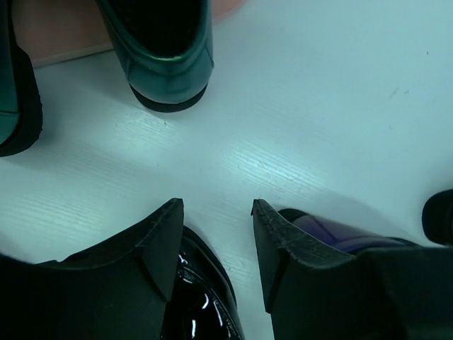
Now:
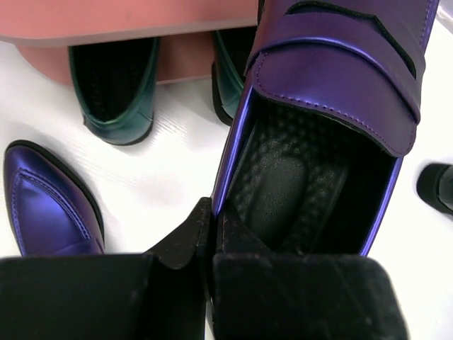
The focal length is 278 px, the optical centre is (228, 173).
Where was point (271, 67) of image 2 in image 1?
out of view
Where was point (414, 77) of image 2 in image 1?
out of view
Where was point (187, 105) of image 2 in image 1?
[100, 90]
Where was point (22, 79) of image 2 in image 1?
out of view
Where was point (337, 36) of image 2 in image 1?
out of view
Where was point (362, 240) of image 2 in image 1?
moved
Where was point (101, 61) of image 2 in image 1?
out of view
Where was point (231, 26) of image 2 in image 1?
out of view
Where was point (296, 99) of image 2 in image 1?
out of view
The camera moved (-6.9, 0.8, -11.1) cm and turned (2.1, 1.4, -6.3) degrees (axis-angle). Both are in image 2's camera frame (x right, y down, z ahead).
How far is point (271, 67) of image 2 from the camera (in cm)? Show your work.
Match in image 1: out of view, so can't triangulate
Estimated depth ≈ 9.9 cm
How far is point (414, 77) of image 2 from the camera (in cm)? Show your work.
Match in image 1: out of view, so can't triangulate
Estimated depth ≈ 11.0 cm
